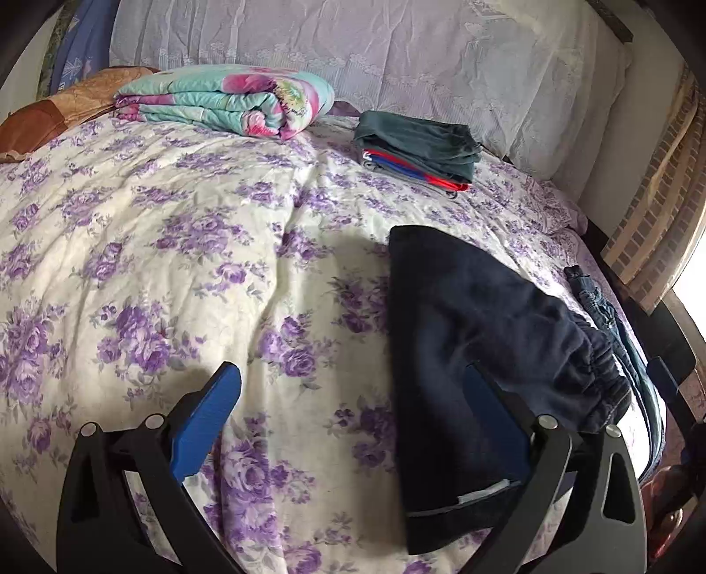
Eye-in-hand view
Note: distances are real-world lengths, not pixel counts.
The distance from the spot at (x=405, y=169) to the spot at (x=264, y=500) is 513mm.
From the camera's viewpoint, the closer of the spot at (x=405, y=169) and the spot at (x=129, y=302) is the spot at (x=129, y=302).
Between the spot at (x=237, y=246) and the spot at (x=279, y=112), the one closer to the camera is the spot at (x=237, y=246).
